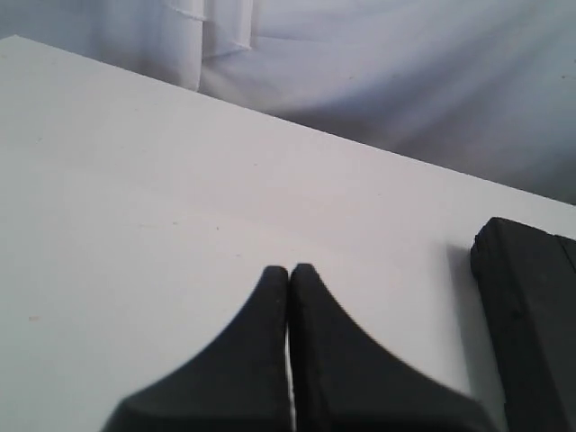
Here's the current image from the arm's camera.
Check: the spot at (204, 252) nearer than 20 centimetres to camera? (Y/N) N
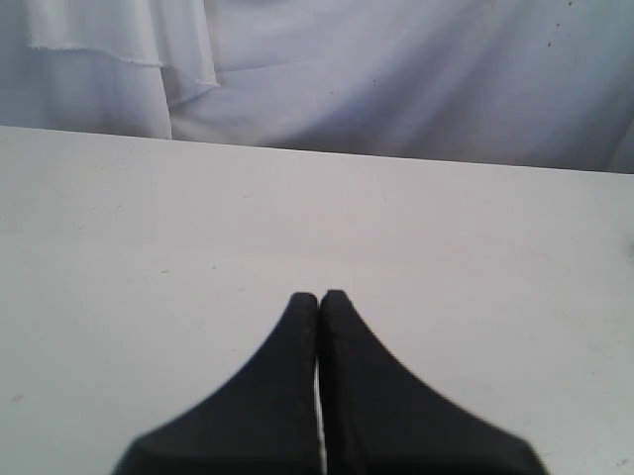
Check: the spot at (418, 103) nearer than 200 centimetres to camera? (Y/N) Y
